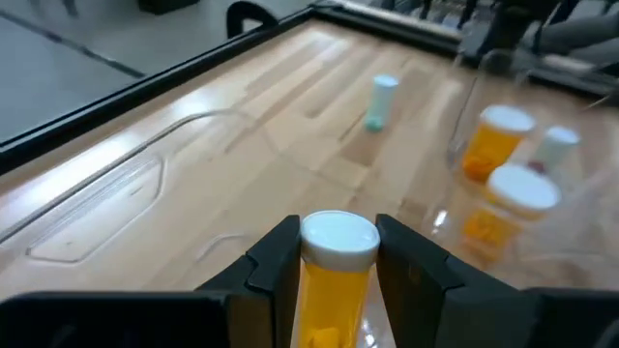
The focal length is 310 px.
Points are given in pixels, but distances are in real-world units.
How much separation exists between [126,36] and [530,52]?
110.41 inches

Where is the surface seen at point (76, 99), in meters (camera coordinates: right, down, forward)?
(-1.356, -0.447, 1.790)

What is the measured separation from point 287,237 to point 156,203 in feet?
0.743

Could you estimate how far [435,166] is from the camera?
1.135 feet

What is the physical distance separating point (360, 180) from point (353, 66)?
266 mm

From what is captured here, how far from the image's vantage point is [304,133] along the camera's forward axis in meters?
0.364

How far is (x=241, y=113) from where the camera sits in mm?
381

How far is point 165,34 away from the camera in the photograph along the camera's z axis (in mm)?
2536

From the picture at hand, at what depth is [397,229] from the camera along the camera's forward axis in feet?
0.300

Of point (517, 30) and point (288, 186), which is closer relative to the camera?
point (288, 186)

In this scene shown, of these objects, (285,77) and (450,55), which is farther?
(450,55)

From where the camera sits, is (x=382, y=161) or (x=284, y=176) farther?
(x=382, y=161)

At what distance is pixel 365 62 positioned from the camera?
52.4 cm

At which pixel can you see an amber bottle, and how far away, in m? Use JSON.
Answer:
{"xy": [333, 275], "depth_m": 0.090}

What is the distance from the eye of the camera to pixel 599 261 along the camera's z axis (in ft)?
0.898

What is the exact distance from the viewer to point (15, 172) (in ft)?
0.915

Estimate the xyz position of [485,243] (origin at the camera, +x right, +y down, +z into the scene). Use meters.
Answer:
(0.145, 0.056, 0.260)

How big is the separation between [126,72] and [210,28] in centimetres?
95.7
